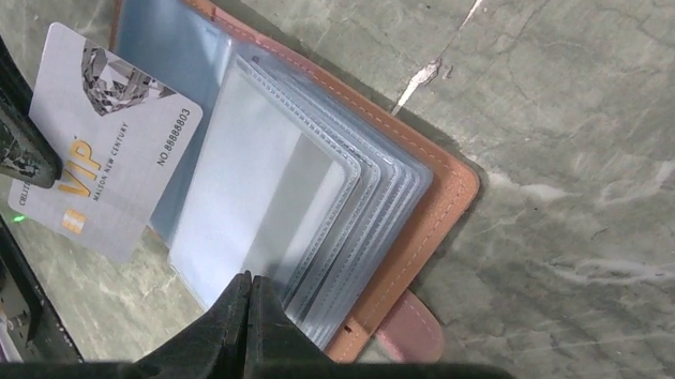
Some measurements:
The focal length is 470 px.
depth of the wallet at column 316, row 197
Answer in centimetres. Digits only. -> 12.8
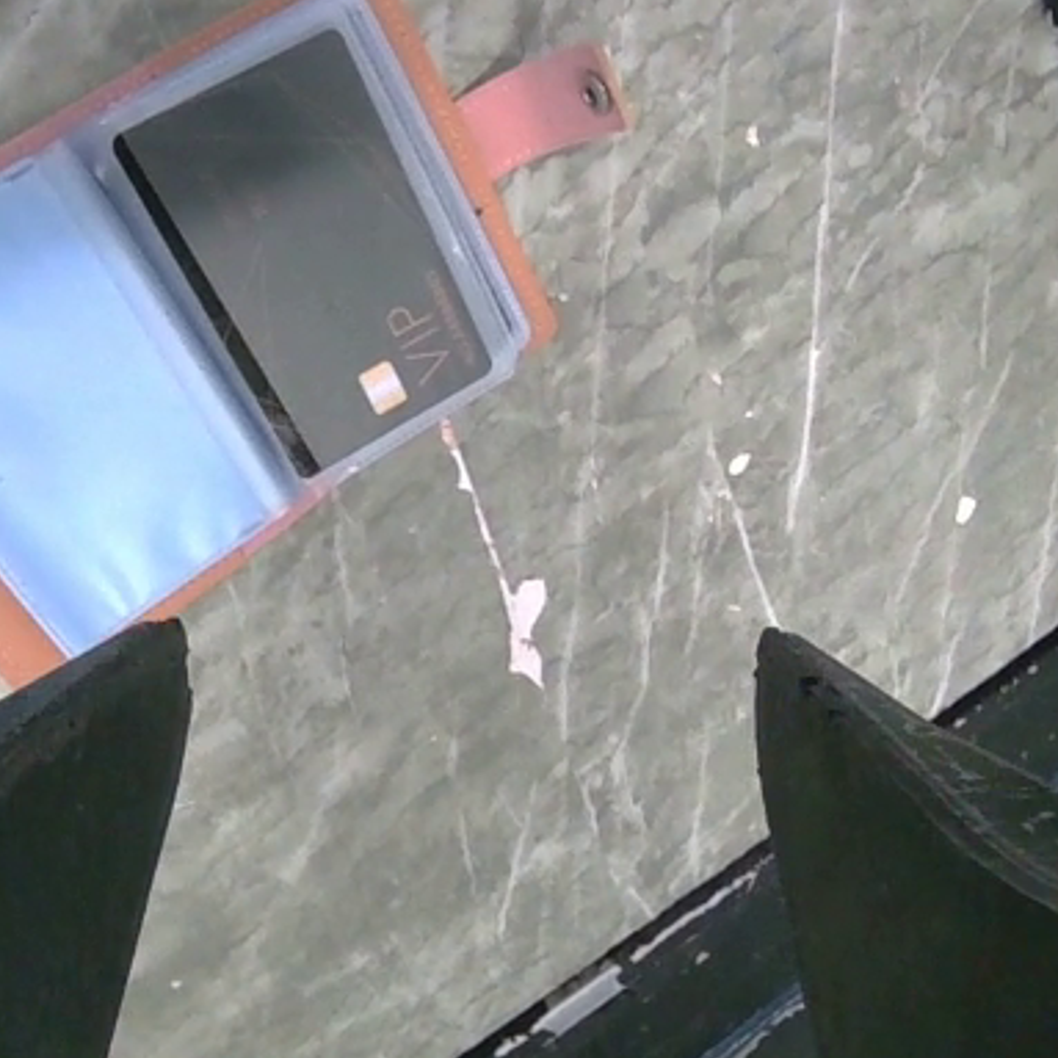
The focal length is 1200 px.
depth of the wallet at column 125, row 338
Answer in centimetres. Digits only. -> 25.3
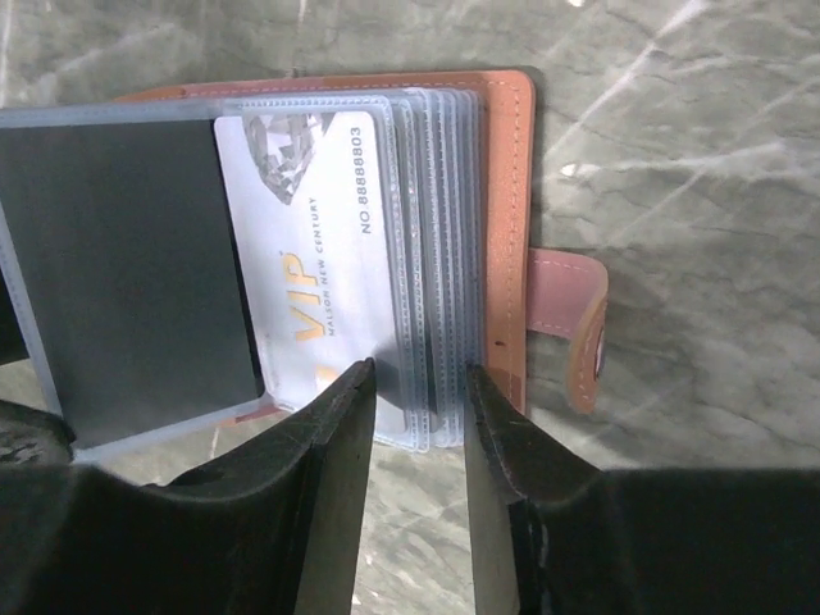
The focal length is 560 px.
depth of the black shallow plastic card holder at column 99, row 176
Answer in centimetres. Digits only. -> 13.6
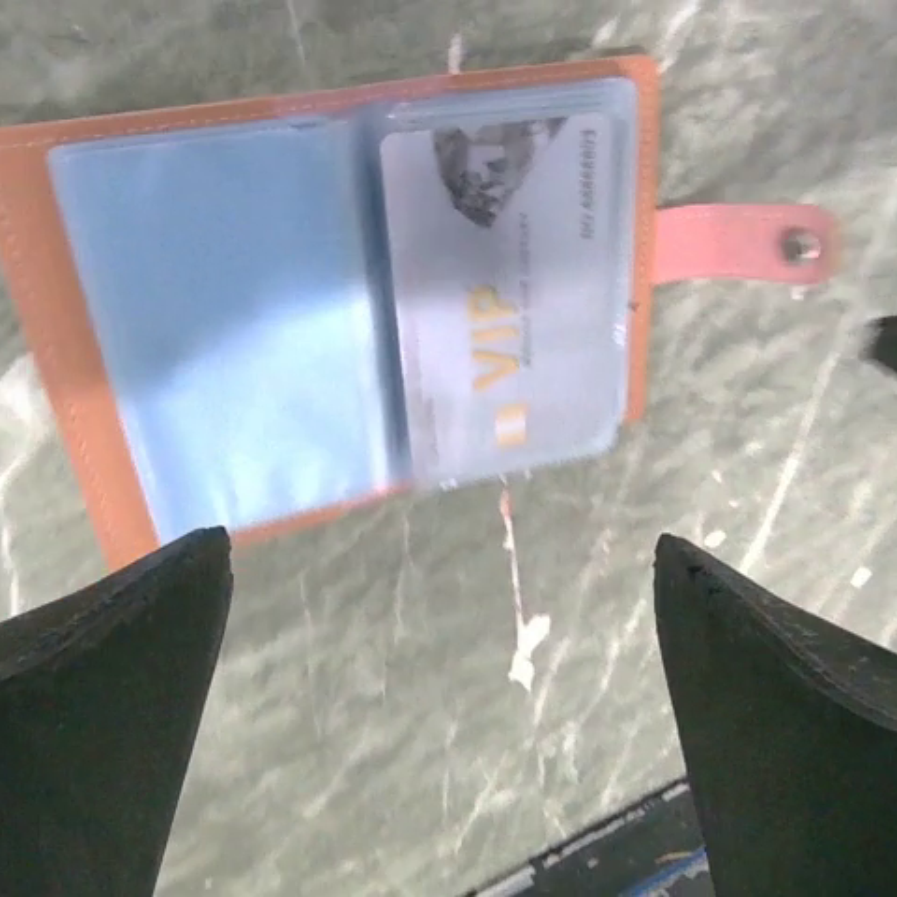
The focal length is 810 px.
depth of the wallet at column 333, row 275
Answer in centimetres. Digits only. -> 18.2
